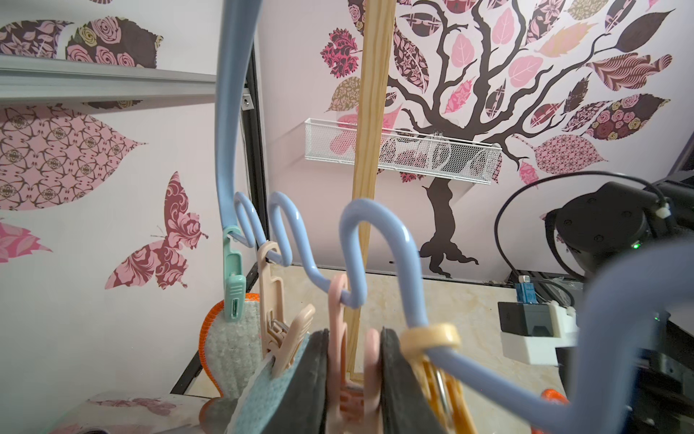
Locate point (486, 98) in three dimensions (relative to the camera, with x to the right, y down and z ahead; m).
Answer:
(0.311, -0.233, 0.551)

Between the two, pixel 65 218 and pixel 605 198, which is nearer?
pixel 605 198

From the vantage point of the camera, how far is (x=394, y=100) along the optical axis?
1.861ft

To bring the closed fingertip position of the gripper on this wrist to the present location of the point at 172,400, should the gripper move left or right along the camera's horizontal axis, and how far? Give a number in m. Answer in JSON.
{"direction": "left", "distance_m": 0.154}

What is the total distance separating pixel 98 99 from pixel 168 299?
0.927 ft

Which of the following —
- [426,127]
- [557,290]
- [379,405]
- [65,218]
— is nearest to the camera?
[379,405]

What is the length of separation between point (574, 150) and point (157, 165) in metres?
0.861

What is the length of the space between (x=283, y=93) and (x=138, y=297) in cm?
47.3

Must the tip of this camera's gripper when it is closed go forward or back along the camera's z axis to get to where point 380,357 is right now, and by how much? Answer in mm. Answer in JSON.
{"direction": "back", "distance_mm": 18}

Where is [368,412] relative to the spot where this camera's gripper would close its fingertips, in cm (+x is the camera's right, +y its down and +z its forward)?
(0.5, 0.4, -2.6)

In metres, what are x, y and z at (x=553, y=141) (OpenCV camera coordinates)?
(0.487, -0.147, 0.578)

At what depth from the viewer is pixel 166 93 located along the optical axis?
13.27 inches

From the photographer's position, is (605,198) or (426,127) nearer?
(605,198)

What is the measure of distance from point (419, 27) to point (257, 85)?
0.379m

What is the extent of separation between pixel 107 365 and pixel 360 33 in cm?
66.7

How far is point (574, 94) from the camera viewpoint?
536 millimetres

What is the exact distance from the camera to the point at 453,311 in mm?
573

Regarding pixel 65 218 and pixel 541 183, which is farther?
pixel 541 183

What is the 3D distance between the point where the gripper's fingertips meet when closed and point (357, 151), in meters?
0.180

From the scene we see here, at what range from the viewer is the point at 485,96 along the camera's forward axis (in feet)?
1.805

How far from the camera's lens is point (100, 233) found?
0.942ft

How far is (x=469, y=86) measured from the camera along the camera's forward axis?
54.4 cm

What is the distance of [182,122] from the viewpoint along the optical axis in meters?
0.402

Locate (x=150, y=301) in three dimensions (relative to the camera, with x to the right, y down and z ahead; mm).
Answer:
(-297, 130, 360)

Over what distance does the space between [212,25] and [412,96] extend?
424 mm

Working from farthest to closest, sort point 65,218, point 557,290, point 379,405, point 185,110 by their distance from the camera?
point 557,290 > point 185,110 > point 65,218 > point 379,405

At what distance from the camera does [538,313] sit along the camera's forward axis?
0.213m
